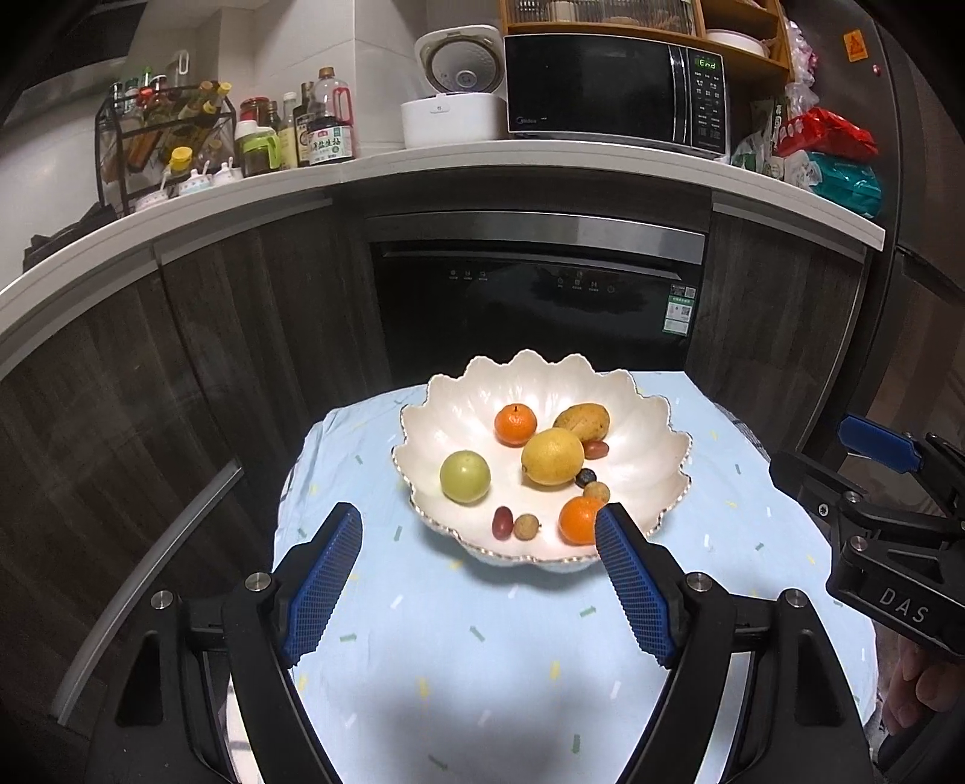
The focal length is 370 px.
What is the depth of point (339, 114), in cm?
54.2
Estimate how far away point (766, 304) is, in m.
0.450
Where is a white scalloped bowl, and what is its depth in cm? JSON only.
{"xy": [641, 469], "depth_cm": 35.8}
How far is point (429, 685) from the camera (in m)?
0.212
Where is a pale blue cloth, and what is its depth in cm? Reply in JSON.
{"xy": [450, 668], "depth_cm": 22.4}
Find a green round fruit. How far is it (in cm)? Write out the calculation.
Position in the image: (464, 474)
Opposite edges: (465, 450), (465, 503)
Size in pixels = 503 - 450 = 53 px
Actual size ≈ 4.8 cm
Distance = focal length * actual size / size in pixels = 370 * 4.8 / 53 = 33.5 cm
